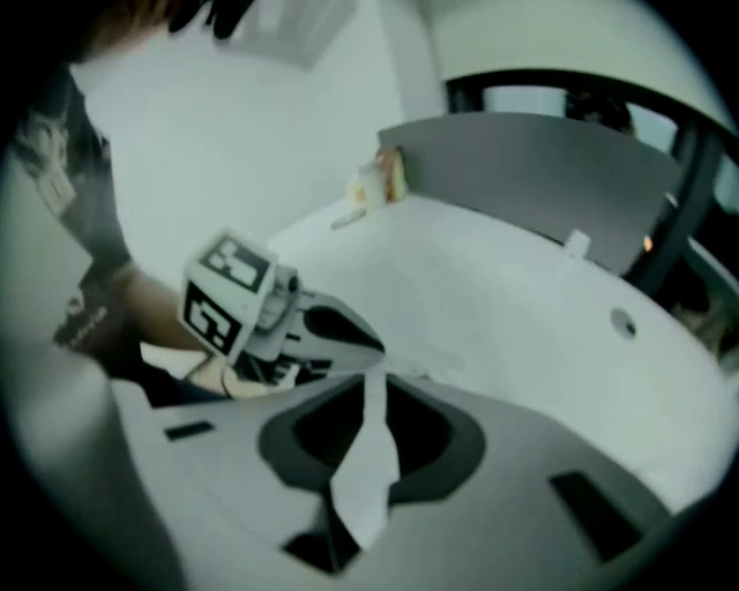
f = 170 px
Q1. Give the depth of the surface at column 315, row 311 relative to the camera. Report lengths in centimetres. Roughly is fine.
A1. 18

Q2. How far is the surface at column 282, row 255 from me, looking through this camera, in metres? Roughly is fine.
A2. 0.60

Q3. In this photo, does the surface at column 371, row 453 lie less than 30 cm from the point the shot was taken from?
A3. yep

